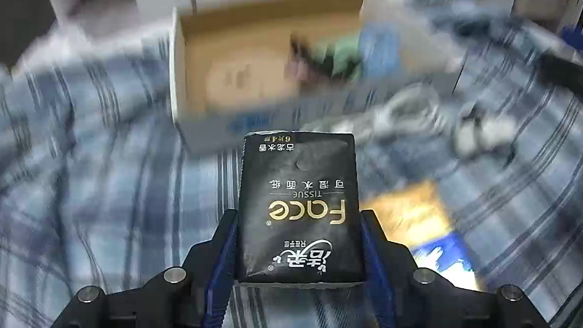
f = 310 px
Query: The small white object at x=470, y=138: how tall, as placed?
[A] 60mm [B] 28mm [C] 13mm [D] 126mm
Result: B
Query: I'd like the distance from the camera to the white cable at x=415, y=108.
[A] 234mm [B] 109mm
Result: A
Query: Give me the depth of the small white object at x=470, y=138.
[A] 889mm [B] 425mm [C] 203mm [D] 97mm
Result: C
